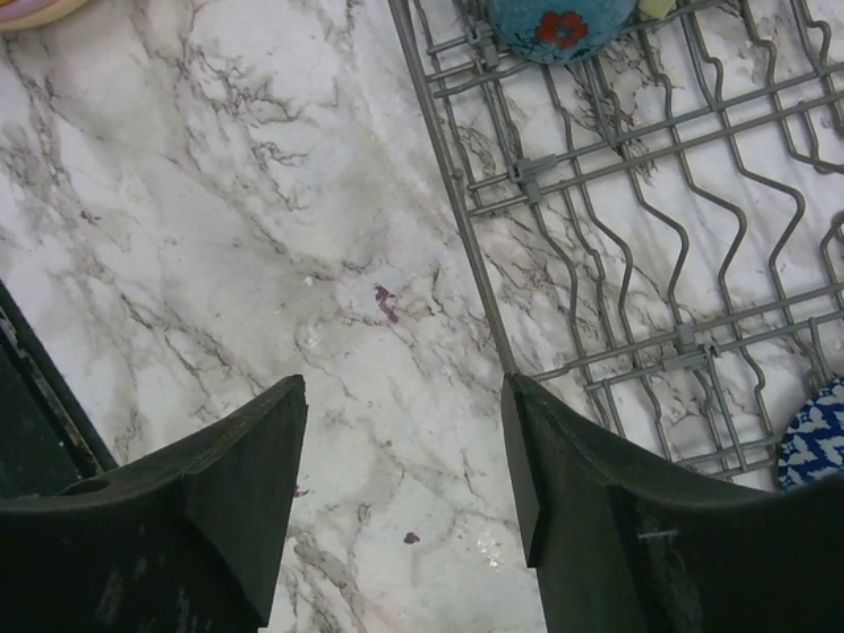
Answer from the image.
Does the blue mug appear on the left or right relative to the tool tip?
(a) right
(b) left
a
What forward advance puts the fingertips level with the scalloped orange-yellow plate located at 33,23?
(a) 0.144 meters
(b) 0.261 meters
b
I need the approach-axis distance from the fingertips to the blue mug.
(a) 0.128 meters
(b) 0.083 meters
(c) 0.198 meters
c
gripper has to go left to reach the scalloped orange-yellow plate located at 33,23?
(a) No
(b) Yes
b
